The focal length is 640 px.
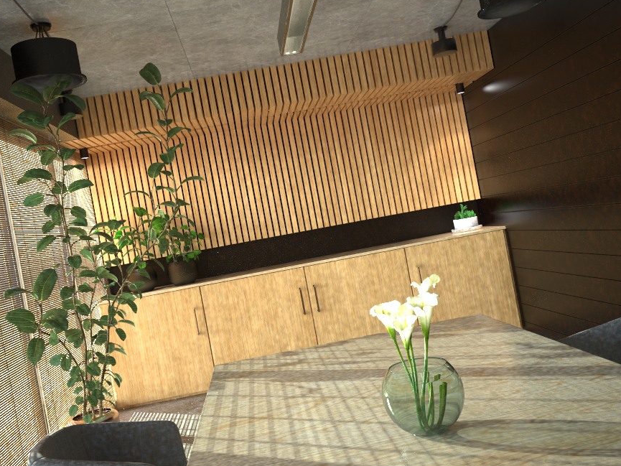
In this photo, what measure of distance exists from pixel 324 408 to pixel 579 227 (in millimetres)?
4082

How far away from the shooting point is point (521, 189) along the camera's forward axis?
23.2ft

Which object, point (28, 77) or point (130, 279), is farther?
point (130, 279)

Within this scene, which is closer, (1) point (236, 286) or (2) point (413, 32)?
(2) point (413, 32)

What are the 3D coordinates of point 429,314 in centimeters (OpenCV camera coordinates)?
(42, 29, 228)

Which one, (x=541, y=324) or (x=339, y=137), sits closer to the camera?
(x=541, y=324)

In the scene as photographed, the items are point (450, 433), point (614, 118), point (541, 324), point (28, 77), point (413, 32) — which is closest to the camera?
point (450, 433)

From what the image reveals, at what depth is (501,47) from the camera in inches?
271

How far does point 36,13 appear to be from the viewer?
14.1 feet

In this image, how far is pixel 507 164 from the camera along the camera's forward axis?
730 cm

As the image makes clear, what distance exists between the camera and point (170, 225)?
26.1 ft

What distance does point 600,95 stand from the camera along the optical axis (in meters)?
5.25

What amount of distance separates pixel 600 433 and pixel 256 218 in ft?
20.5

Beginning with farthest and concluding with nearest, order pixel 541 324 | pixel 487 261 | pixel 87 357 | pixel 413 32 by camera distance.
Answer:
pixel 487 261
pixel 541 324
pixel 413 32
pixel 87 357

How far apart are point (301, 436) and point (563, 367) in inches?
46.9

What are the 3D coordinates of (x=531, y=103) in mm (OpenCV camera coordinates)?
(2220, -1307, 6449)

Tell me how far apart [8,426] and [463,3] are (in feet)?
17.1

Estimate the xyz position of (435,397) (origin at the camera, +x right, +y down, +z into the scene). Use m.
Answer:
(0.42, 0.56, 2.19)

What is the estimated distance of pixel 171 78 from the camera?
6.65 meters

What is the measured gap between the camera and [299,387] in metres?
3.26

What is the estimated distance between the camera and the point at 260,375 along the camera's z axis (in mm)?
3684

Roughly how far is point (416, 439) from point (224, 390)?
58.3 inches

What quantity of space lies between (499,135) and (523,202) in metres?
0.86
